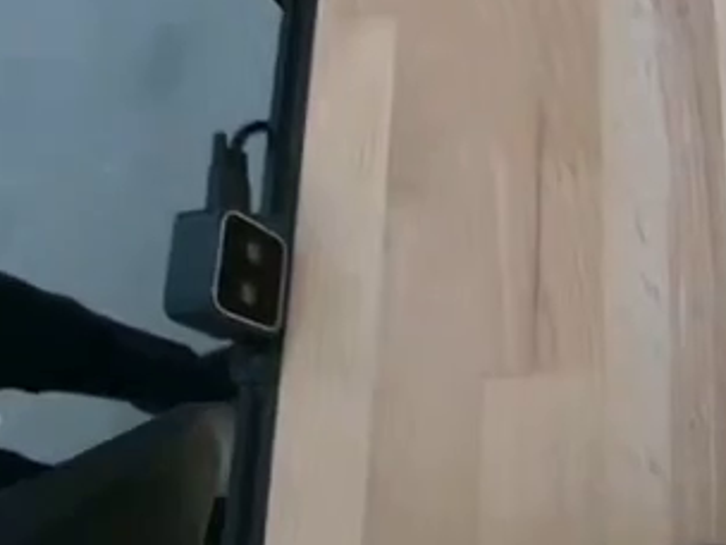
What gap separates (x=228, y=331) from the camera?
0.319 m

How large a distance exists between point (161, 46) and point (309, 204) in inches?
51.49

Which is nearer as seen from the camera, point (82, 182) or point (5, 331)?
point (5, 331)

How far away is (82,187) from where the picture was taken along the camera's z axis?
1.520 meters

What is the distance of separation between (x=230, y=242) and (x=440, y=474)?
0.124 metres

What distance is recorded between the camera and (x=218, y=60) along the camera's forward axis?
58.13 inches

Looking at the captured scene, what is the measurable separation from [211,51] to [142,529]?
1496 millimetres

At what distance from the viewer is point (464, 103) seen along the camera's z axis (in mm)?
343

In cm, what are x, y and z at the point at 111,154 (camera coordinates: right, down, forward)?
(-47.5, -22.4, 151.9)

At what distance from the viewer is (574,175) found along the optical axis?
1.020 ft

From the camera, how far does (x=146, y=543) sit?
0.087 meters

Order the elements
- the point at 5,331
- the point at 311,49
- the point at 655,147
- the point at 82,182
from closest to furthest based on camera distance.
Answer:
the point at 655,147
the point at 311,49
the point at 5,331
the point at 82,182

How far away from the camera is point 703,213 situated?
28.4 cm

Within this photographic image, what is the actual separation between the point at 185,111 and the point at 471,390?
127.2 centimetres

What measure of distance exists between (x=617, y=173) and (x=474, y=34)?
0.098m

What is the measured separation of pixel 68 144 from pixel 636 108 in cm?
145.2

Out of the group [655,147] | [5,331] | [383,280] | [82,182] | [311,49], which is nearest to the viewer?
[655,147]

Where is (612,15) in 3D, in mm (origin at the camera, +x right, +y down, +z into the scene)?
(107, -110, 325)

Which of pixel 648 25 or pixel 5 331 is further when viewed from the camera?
pixel 5 331

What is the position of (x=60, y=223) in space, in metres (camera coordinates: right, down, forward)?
(-0.568, -0.091, 1.516)

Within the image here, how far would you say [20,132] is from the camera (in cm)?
164.3

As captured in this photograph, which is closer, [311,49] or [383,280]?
[383,280]

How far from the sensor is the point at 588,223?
302 mm
